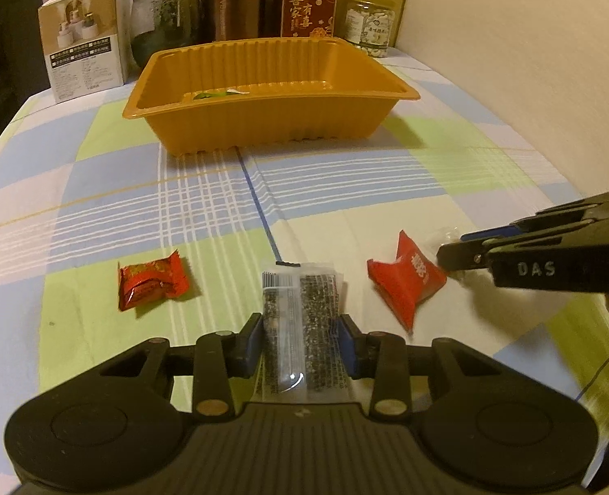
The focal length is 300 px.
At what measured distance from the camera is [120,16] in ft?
0.966

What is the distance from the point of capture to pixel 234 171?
258mm

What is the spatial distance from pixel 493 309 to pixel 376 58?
1.826 feet

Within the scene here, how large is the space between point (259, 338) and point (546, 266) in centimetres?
13.6

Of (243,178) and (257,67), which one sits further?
(257,67)

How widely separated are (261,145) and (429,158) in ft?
0.586

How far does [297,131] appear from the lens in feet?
0.910

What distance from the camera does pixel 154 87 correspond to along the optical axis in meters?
0.262

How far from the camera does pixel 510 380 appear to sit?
61 mm

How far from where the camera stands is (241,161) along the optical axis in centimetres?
26.7

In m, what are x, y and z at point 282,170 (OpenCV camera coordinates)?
(-0.019, -0.068, 0.263)

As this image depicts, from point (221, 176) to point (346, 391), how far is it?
200 mm

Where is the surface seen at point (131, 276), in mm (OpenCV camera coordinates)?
(-103, 18, 161)

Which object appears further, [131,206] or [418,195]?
[418,195]

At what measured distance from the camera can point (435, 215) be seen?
9.64 inches

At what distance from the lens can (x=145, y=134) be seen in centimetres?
28.5

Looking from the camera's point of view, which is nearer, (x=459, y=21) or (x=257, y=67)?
(x=257, y=67)

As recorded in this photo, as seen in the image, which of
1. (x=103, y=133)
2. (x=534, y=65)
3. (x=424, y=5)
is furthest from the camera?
(x=424, y=5)

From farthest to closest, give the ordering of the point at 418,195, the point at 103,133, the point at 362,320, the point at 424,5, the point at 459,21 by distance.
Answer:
the point at 424,5 > the point at 459,21 > the point at 103,133 > the point at 418,195 > the point at 362,320

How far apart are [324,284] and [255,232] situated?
7.8 cm

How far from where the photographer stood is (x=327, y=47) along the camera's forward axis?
1.212 ft

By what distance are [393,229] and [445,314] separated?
0.255 ft

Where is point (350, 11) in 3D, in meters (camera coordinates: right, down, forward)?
(0.094, -0.476, 0.475)
